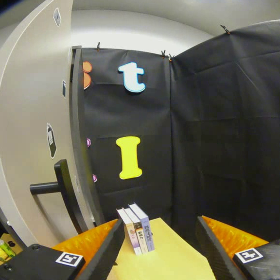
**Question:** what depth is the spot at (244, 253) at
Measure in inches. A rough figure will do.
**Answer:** 2

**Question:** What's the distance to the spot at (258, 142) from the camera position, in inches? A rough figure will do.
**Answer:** 24

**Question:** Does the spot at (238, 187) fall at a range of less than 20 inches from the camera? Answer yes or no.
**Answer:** No.

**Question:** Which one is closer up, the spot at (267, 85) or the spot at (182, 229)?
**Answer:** spot at (267, 85)

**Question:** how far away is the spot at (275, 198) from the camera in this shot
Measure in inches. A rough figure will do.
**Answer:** 19

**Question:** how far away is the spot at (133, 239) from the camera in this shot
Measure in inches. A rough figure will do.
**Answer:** 21

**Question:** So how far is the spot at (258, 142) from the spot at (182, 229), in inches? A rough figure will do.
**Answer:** 38

